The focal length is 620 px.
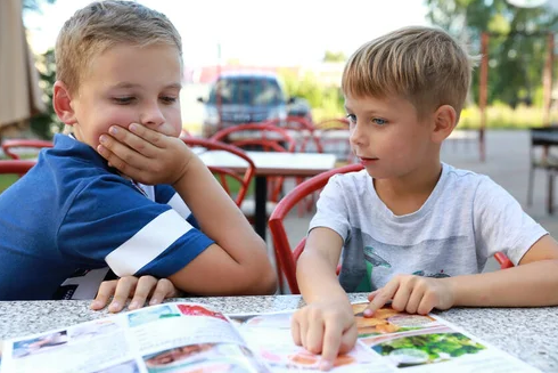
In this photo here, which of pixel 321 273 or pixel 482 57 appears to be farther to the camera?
pixel 482 57

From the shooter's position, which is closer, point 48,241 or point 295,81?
point 48,241

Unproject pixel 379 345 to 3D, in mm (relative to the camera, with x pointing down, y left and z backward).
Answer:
(199, -126, -776)

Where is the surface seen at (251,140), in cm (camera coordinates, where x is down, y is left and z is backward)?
(-34, 21, -461)

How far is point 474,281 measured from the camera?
976mm

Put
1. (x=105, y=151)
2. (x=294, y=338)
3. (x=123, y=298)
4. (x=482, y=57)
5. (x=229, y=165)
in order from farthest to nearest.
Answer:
1. (x=229, y=165)
2. (x=482, y=57)
3. (x=105, y=151)
4. (x=123, y=298)
5. (x=294, y=338)

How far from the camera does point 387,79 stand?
128 centimetres

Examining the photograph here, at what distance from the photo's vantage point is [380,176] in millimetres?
1305

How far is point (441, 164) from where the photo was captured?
1408mm

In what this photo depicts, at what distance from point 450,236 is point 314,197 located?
4400 mm

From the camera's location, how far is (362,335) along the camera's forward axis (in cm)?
81

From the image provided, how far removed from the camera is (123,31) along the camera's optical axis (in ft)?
3.85

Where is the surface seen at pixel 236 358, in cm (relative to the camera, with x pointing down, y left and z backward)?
(19, 5, -68)

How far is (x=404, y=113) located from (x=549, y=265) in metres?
0.44

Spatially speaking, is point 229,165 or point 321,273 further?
point 229,165

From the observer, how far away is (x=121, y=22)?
46.4 inches

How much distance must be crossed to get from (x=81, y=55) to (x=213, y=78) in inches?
313

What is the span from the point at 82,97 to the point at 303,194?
0.54 meters

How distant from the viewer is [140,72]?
1161 millimetres

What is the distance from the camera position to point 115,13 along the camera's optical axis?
1.21m

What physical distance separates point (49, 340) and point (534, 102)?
26.9 m

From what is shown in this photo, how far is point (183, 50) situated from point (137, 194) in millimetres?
397

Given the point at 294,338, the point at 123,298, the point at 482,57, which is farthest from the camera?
the point at 482,57
